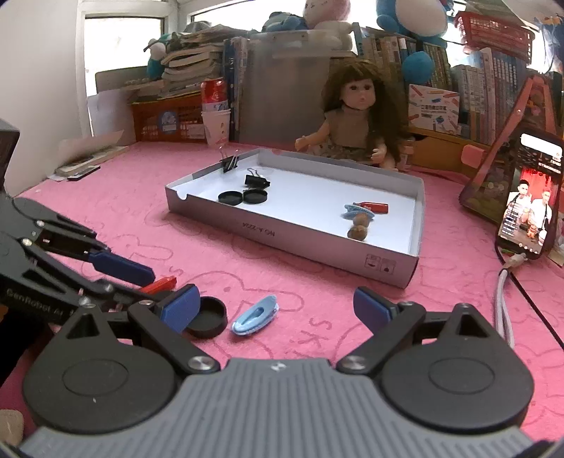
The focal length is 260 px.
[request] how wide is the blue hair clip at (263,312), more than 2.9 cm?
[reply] no
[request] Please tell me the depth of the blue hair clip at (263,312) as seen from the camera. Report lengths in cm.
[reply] 18.0 cm
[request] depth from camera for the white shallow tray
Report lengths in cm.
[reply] 42.3 cm
